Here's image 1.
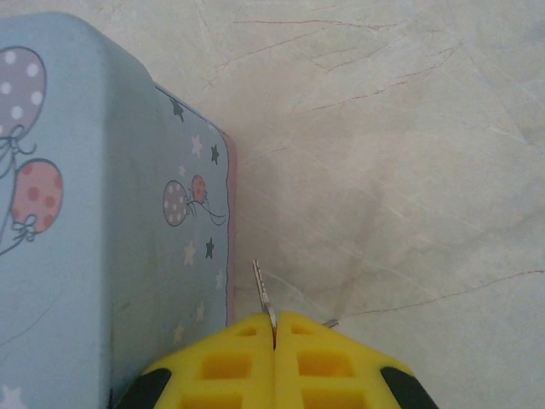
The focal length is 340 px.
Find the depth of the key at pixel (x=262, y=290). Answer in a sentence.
That's 0.124 meters.
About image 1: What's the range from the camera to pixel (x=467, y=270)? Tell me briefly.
Somewhere near 0.111 meters.
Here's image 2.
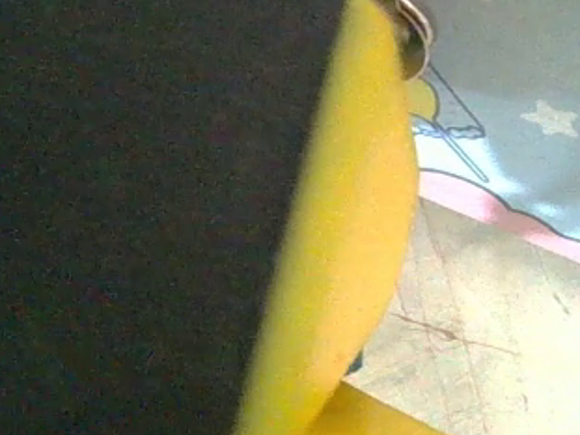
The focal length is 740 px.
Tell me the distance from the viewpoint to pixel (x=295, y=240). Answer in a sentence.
It's roughly 0.047 meters from the lens.
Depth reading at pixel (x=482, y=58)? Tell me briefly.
Roughly 0.094 meters from the viewpoint.
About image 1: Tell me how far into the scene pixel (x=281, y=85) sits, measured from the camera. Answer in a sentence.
Pixel (x=281, y=85) sits about 0.126 meters away.
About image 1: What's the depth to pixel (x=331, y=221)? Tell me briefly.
0.121 meters, roughly.
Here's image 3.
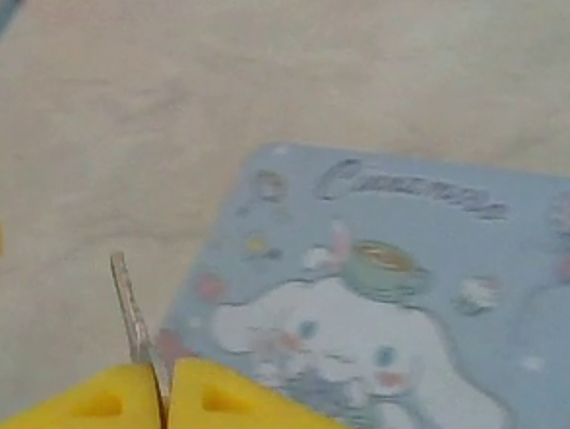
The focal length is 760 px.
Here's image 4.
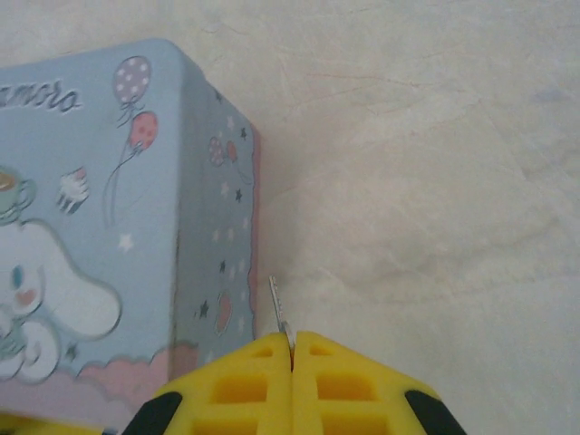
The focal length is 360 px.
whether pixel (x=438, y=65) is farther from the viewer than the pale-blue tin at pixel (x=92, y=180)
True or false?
true
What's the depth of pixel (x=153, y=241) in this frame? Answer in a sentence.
It's roughly 0.112 meters from the lens.
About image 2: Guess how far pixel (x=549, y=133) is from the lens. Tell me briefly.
Approximately 0.103 meters.
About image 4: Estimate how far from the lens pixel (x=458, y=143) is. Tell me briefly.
Looks like 0.159 meters.
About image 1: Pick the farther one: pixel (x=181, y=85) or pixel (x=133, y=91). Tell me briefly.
Probably pixel (x=181, y=85).
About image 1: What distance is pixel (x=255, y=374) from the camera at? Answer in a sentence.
I'd estimate 0.062 meters.
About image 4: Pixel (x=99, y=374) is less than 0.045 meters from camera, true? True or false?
false
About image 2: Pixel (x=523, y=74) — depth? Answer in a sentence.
It's about 0.094 meters away.
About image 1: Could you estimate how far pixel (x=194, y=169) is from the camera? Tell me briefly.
Roughly 0.093 meters.
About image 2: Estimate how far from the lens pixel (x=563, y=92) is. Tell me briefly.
Close to 0.094 meters.
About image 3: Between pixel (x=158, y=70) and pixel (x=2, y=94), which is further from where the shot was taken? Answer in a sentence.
My answer is pixel (x=2, y=94).
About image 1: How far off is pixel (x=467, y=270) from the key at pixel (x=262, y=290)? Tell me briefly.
Best guess: 0.070 meters.
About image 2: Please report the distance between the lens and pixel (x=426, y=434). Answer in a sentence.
I'd estimate 0.077 meters.
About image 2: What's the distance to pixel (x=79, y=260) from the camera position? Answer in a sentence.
I'd estimate 0.041 meters.
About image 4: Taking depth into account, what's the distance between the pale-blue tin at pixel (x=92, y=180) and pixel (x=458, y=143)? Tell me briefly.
Approximately 0.150 meters.
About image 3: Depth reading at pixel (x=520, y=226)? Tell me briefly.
0.295 meters.
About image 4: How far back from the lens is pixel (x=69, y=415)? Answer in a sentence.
It's roughly 0.114 meters from the lens.
